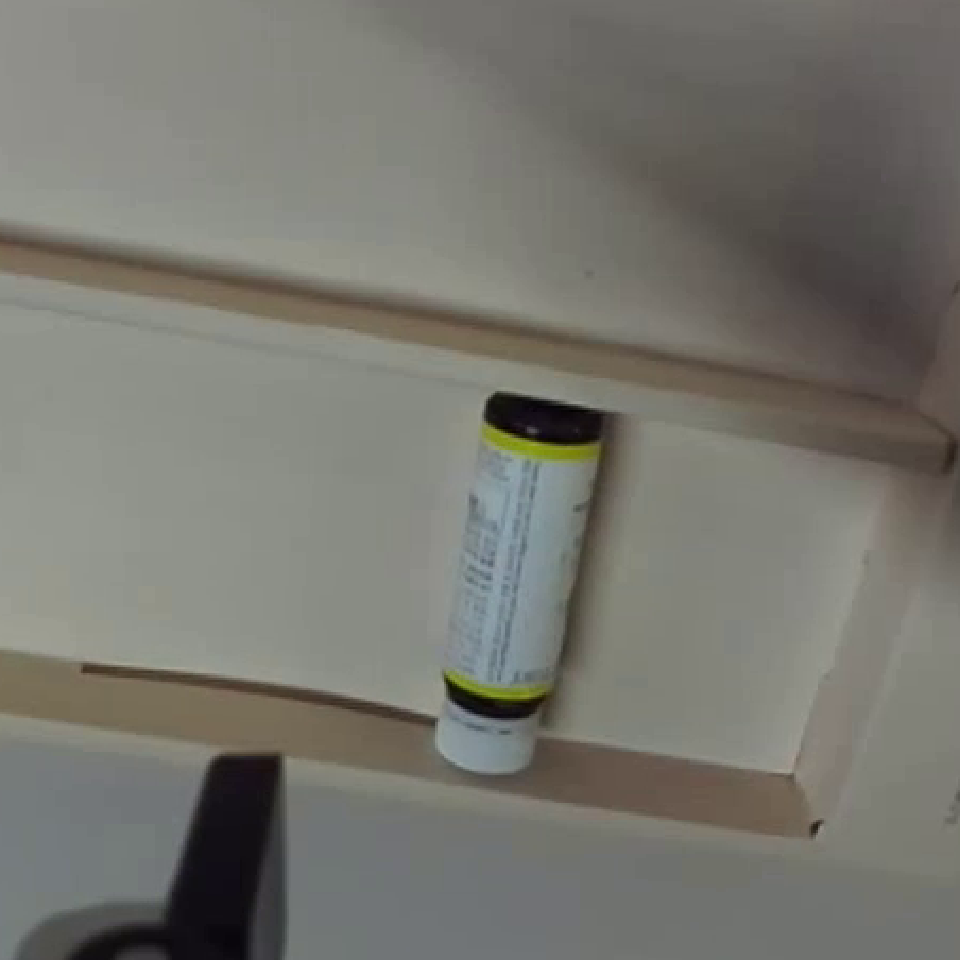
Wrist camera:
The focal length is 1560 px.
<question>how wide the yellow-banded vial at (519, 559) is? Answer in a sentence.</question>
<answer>The estimated width of the yellow-banded vial at (519, 559) is 2.4 cm.</answer>
